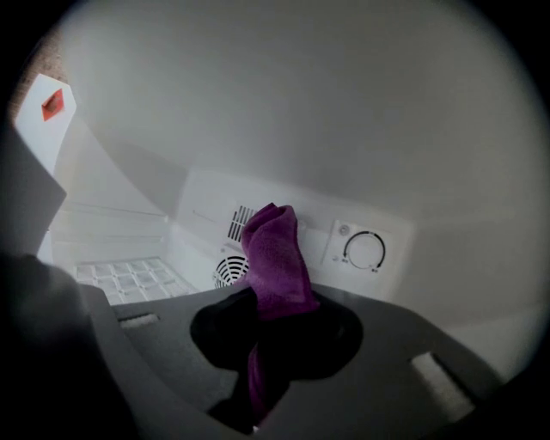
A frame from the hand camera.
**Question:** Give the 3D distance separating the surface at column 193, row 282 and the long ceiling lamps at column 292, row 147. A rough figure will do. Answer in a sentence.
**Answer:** I'd need a view that shows the long ceiling lamps, and this one doesn't.

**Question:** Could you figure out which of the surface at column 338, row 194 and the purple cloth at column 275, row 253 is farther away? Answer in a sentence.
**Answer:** The surface at column 338, row 194 is farther.

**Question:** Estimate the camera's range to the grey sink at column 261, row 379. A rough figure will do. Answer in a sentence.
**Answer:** I'd need a view that shows the grey sink, and this one doesn't.

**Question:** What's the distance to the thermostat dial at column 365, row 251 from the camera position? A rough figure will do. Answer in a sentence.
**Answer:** It's about 12 cm away.

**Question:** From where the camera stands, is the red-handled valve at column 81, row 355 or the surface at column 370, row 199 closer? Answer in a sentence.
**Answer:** I can't answer that: there isn't a red-handled valve in the photo.

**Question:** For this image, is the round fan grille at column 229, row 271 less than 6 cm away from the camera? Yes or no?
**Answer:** no

